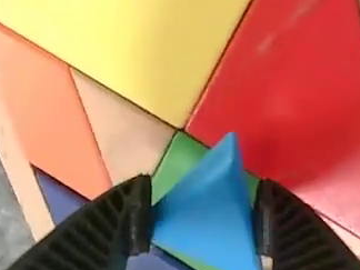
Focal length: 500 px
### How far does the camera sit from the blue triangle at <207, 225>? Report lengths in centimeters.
Estimated at 11.6 cm.

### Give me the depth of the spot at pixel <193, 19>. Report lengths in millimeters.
About 125 mm.

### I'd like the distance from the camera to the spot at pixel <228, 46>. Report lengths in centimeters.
12.4 cm from the camera.

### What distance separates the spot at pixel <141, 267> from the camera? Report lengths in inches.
Depth: 6.3 in.

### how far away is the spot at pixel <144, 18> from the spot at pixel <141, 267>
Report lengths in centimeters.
Roughly 7.8 cm.

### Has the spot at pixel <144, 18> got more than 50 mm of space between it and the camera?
Yes.

